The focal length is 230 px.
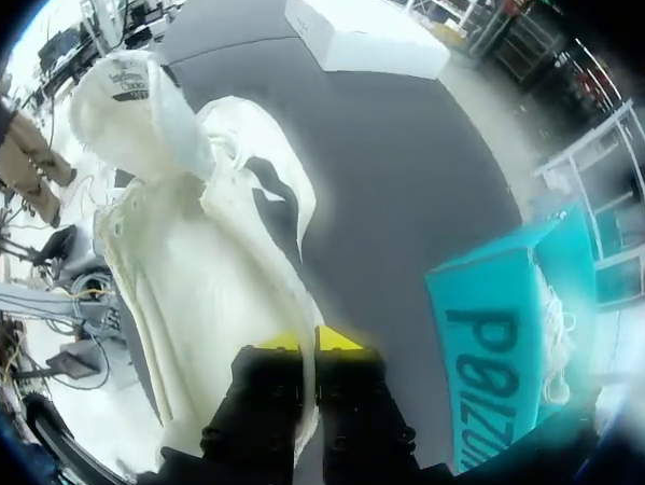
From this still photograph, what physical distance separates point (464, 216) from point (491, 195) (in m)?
0.104

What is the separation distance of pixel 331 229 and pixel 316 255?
37mm

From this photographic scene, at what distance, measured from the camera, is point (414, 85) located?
374 millimetres

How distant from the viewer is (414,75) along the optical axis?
1.267 feet

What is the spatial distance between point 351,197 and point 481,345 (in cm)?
23.3

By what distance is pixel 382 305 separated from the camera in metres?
0.253

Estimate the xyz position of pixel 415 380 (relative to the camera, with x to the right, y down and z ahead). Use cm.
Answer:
(12.0, 17.6, 23.4)

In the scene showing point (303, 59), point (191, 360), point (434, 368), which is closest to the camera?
point (191, 360)

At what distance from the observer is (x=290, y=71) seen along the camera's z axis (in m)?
0.332

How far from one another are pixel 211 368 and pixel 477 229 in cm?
39.5

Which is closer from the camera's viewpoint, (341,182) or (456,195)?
(341,182)

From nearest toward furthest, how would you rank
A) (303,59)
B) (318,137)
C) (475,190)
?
(318,137)
(475,190)
(303,59)

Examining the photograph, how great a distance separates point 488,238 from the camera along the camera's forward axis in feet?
0.988

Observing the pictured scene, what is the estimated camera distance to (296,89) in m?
0.319

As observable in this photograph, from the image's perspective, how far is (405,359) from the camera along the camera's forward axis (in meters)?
0.240

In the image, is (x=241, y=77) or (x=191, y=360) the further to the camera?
(x=241, y=77)

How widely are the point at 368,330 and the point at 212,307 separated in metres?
0.169

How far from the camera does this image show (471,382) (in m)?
0.189

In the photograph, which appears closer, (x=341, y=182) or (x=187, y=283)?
(x=187, y=283)

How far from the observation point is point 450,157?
330mm

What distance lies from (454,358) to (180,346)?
30.4 centimetres

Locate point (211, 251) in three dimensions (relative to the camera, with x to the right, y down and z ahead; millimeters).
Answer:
(-93, 8, 175)

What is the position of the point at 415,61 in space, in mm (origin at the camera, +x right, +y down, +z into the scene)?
(204, -385, 342)
